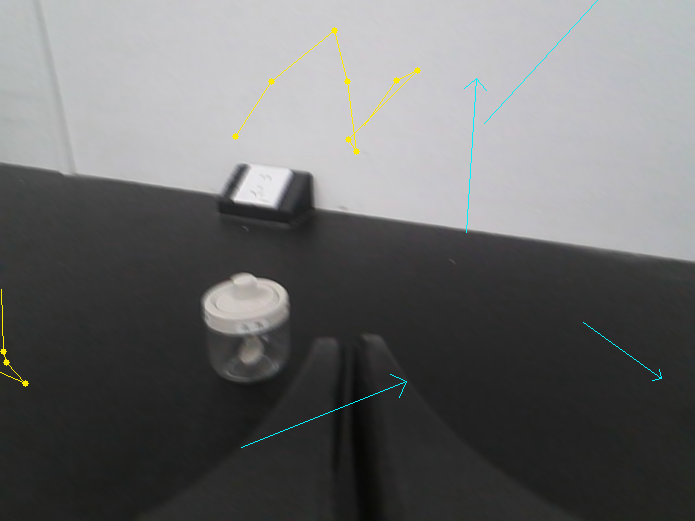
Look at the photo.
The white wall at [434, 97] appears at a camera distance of 82 centimetres.
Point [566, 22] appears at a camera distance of 71 centimetres.
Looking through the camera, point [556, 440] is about 46 centimetres away.
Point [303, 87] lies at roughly 89 centimetres from the camera.
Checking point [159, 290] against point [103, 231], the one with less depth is point [159, 290].
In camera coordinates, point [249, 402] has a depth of 50 centimetres.
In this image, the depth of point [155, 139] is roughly 105 centimetres.
